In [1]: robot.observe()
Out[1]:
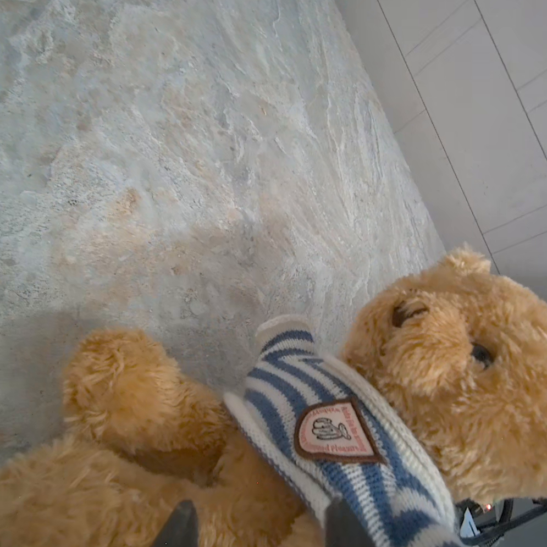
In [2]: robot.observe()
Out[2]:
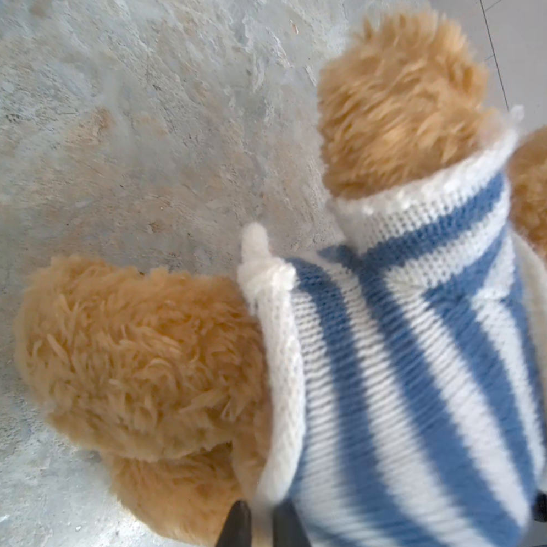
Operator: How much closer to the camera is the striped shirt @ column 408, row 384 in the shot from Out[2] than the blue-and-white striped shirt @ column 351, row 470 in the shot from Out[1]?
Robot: 6.4 centimeters.
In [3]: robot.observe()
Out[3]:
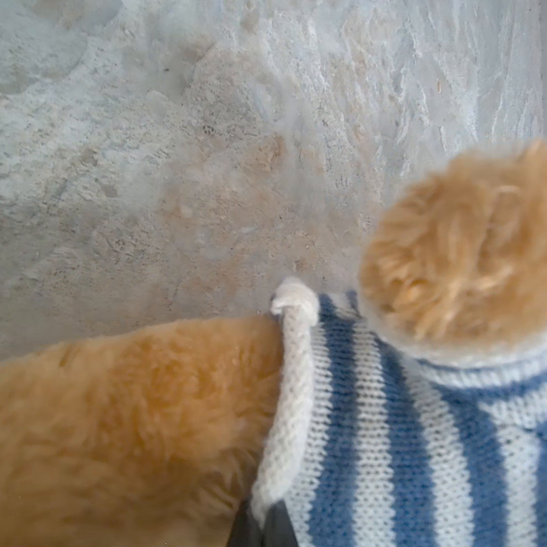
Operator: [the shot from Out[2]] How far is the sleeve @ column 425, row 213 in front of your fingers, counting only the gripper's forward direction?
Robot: Approx. 2.1 centimeters.
